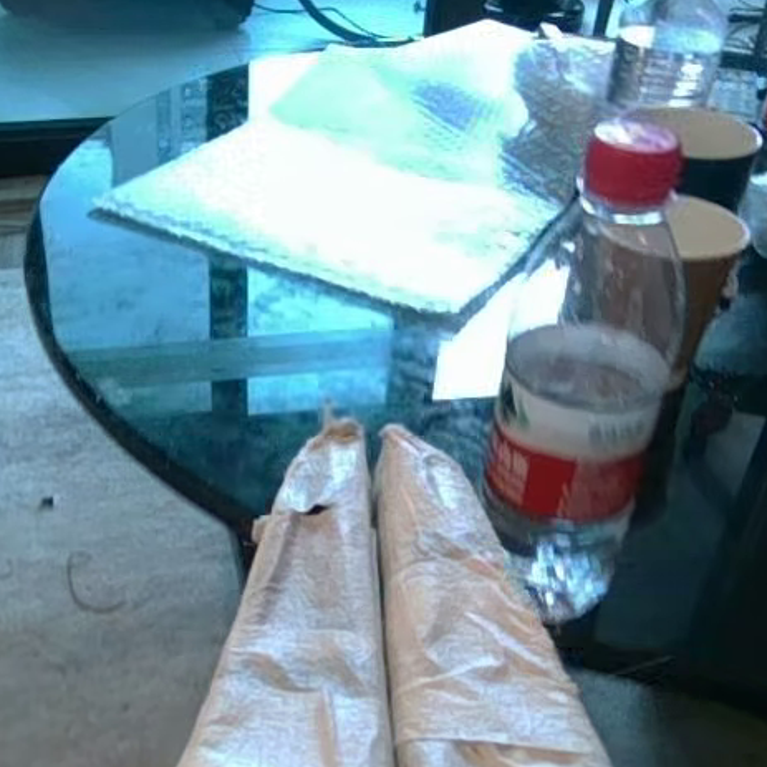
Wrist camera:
Does the red cap at column 630, row 168 measure less than 2 centimetres in width?
No.
Move the red cap at column 630, row 168, not the camera: which way, horizontally, gets it centred in the image?
left
